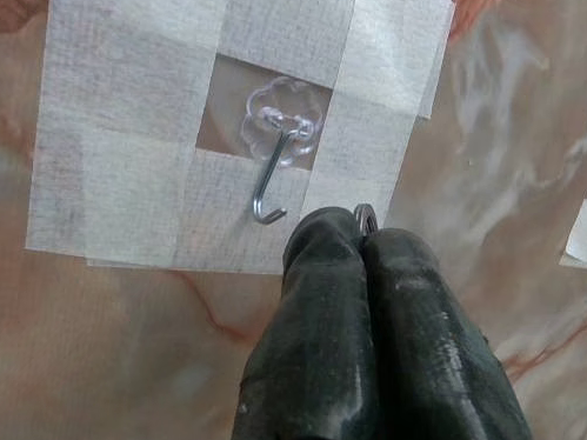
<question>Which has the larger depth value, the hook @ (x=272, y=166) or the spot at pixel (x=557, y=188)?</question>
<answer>It's the spot at pixel (x=557, y=188).</answer>
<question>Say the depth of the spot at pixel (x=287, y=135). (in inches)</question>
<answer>About 5.0 inches from the camera.</answer>
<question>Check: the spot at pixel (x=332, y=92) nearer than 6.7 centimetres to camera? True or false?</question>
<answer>false</answer>
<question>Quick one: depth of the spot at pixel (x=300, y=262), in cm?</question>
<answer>That's 8.6 centimetres.</answer>
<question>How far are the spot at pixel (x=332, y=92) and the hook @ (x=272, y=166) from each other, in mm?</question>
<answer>I'd say 26 millimetres.</answer>
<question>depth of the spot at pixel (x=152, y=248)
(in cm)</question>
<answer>About 12.2 centimetres from the camera.</answer>
